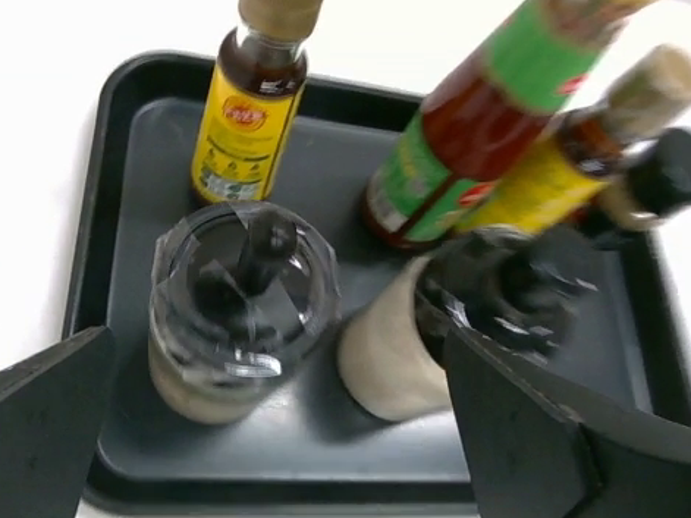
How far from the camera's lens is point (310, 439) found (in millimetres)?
280

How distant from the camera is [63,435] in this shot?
0.376ft

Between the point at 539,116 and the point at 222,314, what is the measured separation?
148 millimetres

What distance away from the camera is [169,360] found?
0.619 feet

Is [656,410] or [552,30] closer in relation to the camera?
[552,30]

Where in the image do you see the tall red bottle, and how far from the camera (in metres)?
(483,94), 0.236 metres

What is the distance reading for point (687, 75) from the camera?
23.3cm

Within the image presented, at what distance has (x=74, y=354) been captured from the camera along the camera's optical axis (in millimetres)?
121

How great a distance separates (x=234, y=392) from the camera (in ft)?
0.626

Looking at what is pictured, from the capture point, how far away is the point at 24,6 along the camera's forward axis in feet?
1.061

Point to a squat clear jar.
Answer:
[244, 314]

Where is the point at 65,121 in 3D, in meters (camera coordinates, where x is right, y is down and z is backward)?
(-0.154, -0.076, -0.304)

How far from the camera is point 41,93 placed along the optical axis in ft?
1.003

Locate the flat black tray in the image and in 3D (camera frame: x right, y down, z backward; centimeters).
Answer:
[123, 138], at (-12.1, -6.6, -30.5)

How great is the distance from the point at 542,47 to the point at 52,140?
243mm

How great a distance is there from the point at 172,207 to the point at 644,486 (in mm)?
275

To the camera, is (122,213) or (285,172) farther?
(285,172)

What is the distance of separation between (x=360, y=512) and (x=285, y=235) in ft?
0.533

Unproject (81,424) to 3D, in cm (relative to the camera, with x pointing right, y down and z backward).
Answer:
(-6.0, 3.8, -12.4)

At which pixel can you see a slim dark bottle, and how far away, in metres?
[256, 79], 0.221 metres

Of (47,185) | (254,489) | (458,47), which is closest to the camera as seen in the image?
(254,489)
